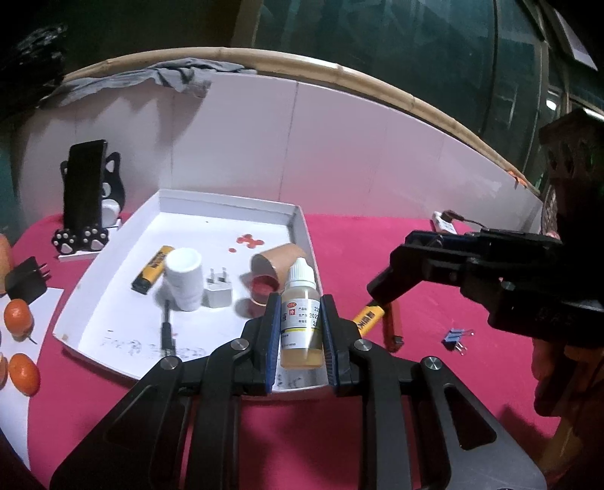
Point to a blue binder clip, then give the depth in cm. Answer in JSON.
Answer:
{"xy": [458, 337], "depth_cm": 22.9}

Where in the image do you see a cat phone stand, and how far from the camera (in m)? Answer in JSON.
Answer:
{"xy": [116, 182], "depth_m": 0.271}

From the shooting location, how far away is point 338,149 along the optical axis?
1.320 ft

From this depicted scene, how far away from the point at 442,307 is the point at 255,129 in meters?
0.403

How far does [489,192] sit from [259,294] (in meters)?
0.900

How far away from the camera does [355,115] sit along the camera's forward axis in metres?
0.372

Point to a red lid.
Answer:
[264, 288]

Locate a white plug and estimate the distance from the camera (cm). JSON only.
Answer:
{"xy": [218, 292], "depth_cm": 21.9}

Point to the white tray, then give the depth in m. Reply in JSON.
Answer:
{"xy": [113, 335], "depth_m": 0.163}

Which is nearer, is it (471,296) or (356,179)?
(471,296)

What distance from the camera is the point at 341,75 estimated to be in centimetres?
34.5

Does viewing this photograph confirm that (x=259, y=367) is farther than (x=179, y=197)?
No

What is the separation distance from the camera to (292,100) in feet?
1.076

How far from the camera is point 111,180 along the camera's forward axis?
26.3cm

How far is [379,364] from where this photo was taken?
6.7 cm

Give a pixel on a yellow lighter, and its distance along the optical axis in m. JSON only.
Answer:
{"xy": [152, 270], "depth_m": 0.233}

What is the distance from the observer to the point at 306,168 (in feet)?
1.332

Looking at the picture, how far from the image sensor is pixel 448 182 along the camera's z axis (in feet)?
1.764

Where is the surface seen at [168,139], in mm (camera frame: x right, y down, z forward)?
(-207, -171, 300)

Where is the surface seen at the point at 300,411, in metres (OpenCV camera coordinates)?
(0.001, 0.136, 0.159)

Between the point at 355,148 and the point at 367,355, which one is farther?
the point at 355,148

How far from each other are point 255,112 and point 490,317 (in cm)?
38.2

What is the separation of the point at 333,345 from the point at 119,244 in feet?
0.953
